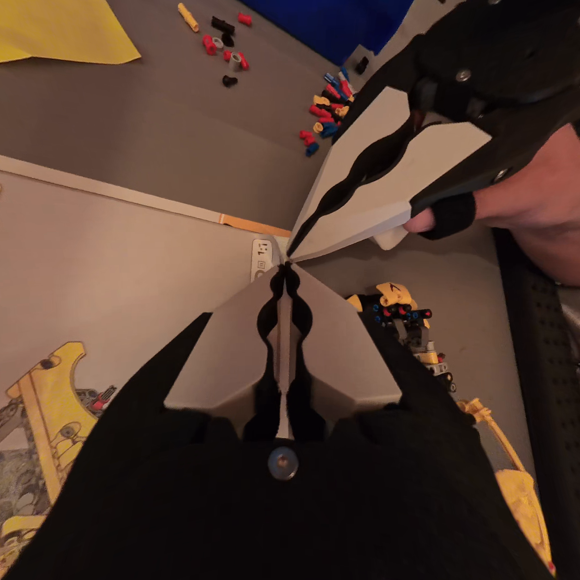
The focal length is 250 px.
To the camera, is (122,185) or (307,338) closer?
(307,338)

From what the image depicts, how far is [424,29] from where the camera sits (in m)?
0.353

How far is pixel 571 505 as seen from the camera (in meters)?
0.246

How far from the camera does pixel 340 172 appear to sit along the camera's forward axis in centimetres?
13.0

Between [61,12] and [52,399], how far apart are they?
20.0 centimetres

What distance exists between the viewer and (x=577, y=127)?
1265 mm

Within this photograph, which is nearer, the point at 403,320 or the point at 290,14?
the point at 403,320

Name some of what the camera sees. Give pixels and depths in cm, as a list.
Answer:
- open instruction booklet (120,265): 12.5 cm
- blue bin (329,20): 20.5 cm
- looser scatter (227,38): 18.2 cm
- yellow sheet (55,29): 13.1 cm

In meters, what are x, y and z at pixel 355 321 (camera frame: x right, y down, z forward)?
(0.024, 0.012, 0.091)

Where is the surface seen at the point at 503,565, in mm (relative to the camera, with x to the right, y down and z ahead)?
(33, 42, 39)

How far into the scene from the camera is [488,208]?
14.2 cm

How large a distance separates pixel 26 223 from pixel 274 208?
129mm

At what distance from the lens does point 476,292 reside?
280mm

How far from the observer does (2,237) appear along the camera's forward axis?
0.350ft

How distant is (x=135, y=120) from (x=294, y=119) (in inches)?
4.63

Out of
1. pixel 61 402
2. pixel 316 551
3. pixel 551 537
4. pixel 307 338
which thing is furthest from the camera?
pixel 551 537

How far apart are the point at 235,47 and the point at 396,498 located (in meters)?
0.270

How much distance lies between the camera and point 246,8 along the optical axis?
0.658 ft
